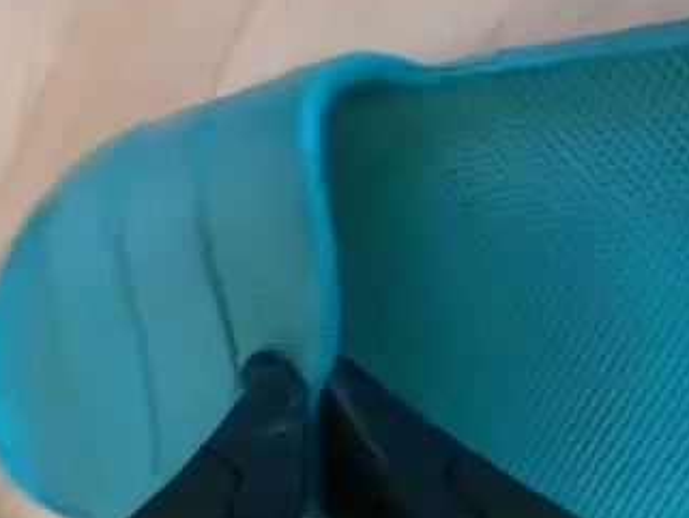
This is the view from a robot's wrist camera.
The depth of the point at (580, 56) is 5.5 in.
distance from the point at (587, 188) to the point at (580, 56) is roughly 1.0 in
The distance of the point at (655, 375) from the point at (503, 26) is about 2.9 in.
Between the point at (417, 458) and the point at (503, 26), the lens is nearest to the point at (417, 458).
